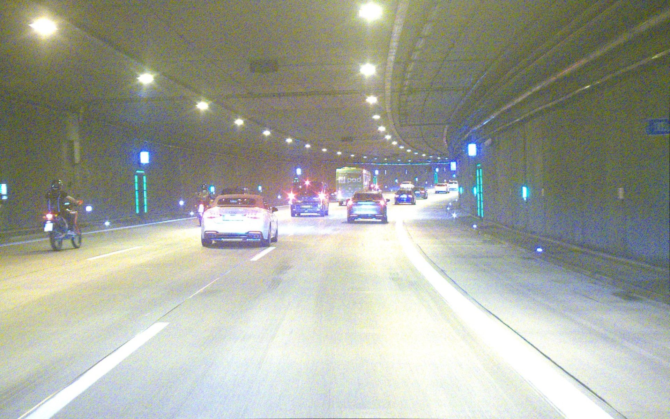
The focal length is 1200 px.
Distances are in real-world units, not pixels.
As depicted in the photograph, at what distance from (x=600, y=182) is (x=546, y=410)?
18190mm

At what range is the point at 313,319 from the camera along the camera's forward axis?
45.6 ft

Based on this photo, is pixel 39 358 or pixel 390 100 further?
pixel 390 100

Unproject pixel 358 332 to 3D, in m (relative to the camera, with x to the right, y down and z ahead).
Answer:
(0.27, 1.34, 12.71)

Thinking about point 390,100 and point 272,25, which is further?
point 390,100

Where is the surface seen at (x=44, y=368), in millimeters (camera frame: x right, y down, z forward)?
(-2434, 1367, 10113)

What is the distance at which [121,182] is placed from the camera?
5181 centimetres

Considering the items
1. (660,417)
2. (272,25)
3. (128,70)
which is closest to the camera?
(660,417)

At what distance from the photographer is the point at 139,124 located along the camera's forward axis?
181 feet

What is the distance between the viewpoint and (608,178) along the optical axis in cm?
2495

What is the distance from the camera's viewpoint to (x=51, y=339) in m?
12.0

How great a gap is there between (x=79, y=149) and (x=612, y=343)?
35.4 m

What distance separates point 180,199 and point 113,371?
54.9 metres

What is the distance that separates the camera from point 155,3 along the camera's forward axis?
74.2 ft

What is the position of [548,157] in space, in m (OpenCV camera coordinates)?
(6.07, -1.35, 33.73)

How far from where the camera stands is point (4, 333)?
12.3 metres

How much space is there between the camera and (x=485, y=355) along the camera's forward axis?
10968 millimetres

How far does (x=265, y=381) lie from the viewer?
949 cm

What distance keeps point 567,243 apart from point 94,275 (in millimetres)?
14084

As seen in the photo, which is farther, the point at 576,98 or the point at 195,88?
the point at 195,88

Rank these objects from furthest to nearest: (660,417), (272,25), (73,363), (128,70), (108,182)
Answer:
(108,182)
(128,70)
(272,25)
(73,363)
(660,417)

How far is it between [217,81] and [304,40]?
10.1 m

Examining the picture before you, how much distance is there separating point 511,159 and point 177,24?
21165 millimetres
